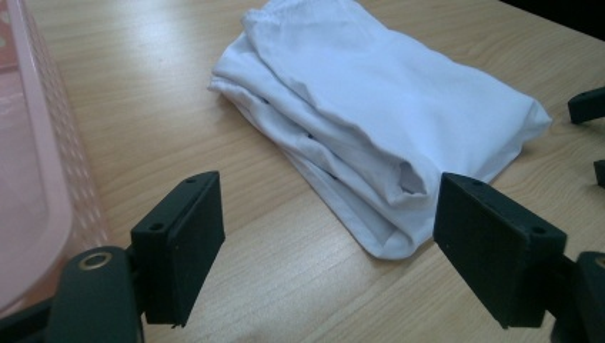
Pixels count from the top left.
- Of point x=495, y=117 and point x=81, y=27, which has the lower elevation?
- point x=81, y=27
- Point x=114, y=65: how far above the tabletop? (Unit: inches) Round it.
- approximately 0 inches
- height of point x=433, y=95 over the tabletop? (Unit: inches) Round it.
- approximately 1 inch
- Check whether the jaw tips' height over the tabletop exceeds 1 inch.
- yes
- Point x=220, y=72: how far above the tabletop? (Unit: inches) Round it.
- approximately 1 inch
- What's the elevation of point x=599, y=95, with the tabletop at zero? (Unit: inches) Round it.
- approximately 1 inch
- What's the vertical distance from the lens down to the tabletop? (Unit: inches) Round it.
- approximately 6 inches
